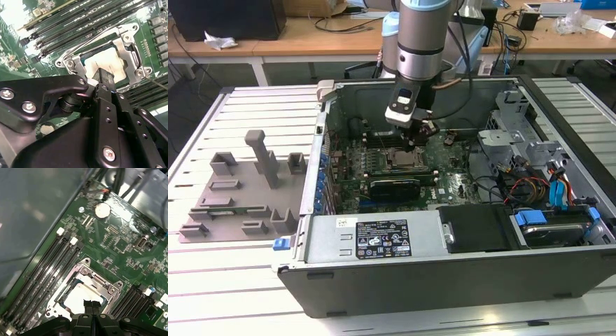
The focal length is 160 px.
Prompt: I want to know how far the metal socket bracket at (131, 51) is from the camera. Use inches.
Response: 7.1 inches

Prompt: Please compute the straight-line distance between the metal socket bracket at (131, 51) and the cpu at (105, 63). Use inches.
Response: 1.3 inches

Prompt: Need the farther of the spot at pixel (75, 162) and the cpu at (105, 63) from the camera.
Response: The cpu at (105, 63)

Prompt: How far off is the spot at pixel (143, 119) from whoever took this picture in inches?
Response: 4.4 inches

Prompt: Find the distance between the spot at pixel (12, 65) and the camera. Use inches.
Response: 7.5 inches

